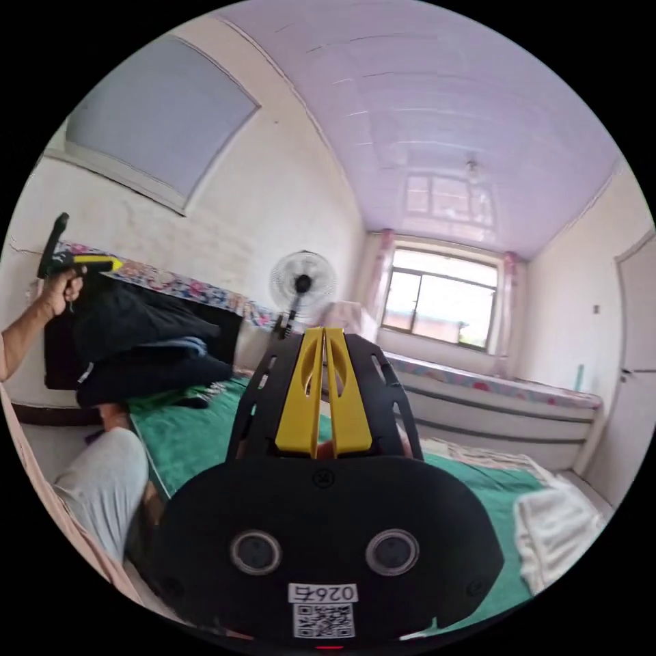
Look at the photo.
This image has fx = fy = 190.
Tell me the distance from the viewpoint to the spot at x=424, y=182.
~2.15 meters.
What's the distance from my viewpoint to the spot at x=227, y=403?
~0.83 meters.
Which is the more distant of the spot at x=357, y=322 and the spot at x=384, y=288?
The spot at x=384, y=288.
Depth of the spot at x=486, y=318 from the viewer?
~2.98 meters.
